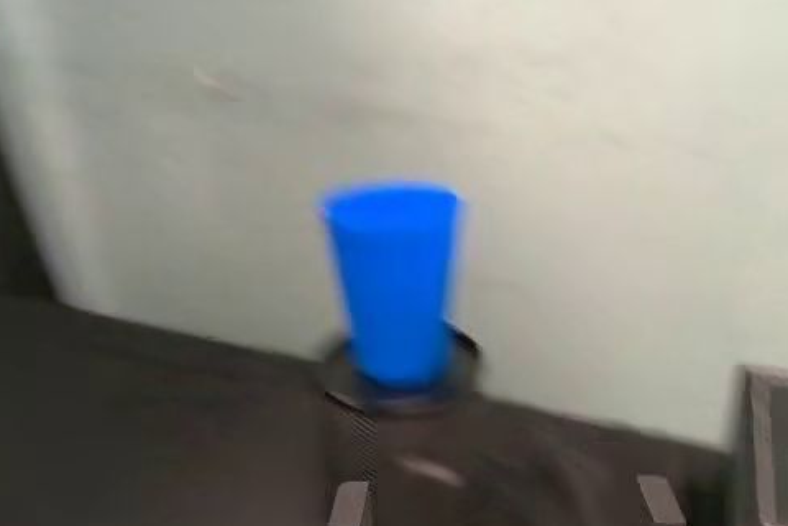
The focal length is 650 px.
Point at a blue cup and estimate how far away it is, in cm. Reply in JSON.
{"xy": [388, 309], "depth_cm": 28.7}
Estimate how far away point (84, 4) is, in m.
0.831
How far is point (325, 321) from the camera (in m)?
0.884
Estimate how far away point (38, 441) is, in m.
0.422
